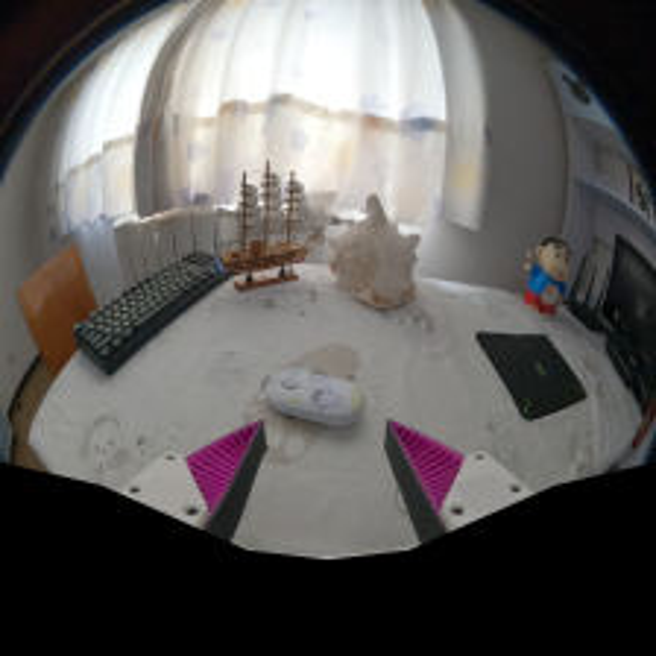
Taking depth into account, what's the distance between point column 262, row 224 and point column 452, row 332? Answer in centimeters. 39.0 centimeters
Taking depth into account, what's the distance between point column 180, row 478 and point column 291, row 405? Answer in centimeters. 18.1 centimeters
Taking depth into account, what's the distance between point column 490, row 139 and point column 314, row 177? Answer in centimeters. 57.6 centimeters
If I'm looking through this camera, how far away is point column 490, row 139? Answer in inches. 18.7 inches
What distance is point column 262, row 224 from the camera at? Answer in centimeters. 42.4 centimeters
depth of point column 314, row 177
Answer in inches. 26.9 inches
